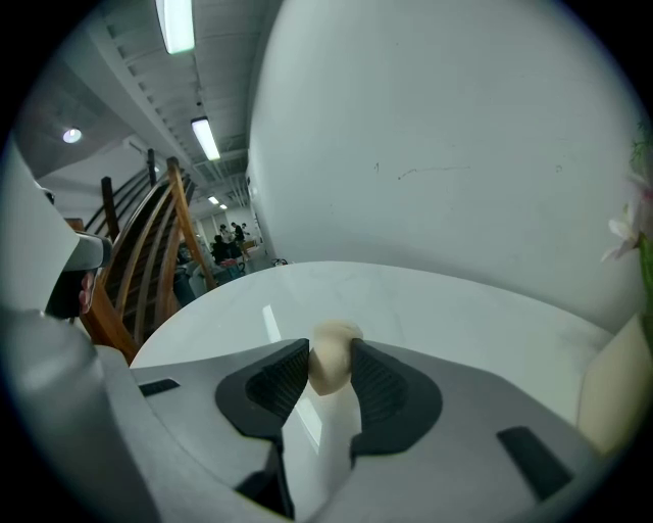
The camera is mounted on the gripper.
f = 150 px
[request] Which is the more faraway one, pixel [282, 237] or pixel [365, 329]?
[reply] Pixel [282, 237].
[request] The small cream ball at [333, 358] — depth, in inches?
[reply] Approx. 4.2 in.
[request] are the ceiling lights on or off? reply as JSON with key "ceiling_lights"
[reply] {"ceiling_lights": "on"}
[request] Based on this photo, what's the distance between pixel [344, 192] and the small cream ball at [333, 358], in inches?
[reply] Approx. 18.0 in.
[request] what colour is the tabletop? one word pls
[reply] White
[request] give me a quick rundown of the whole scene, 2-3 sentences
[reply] A gripper with dark ribbed fingertips has a small pale rounded object between its fingers, over a glossy table with a curved edge. A plain wall with a few scuff marks is behind the table, and flowers in a pale container are at the right edge. On the left there's a slatted wooden structure, with people further back in a long room under ceiling lights.
